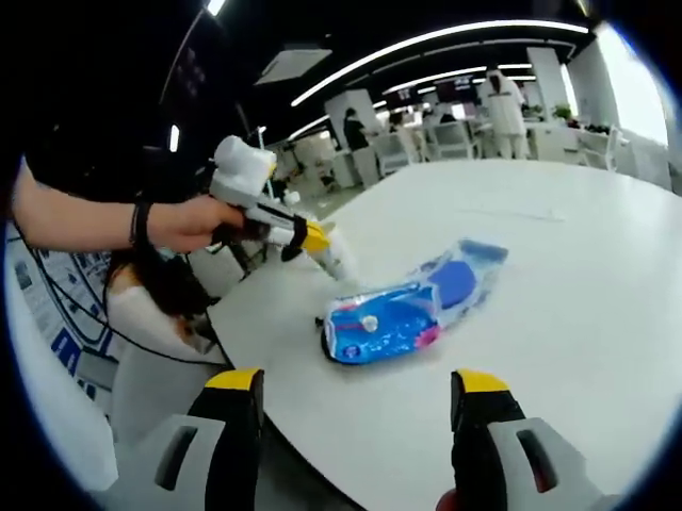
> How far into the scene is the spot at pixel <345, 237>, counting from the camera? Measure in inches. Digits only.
23.5
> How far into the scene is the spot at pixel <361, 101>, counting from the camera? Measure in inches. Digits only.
142.7
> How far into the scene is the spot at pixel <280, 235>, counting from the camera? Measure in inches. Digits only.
10.3
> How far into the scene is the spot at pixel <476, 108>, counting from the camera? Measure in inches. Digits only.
84.8
